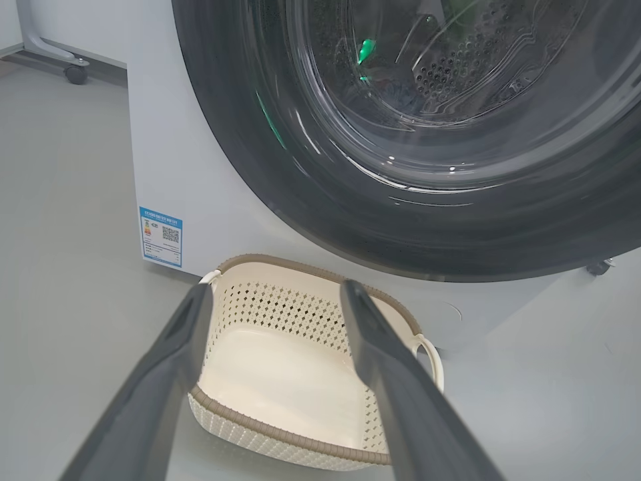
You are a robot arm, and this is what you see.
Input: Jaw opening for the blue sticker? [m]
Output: 0.060 m
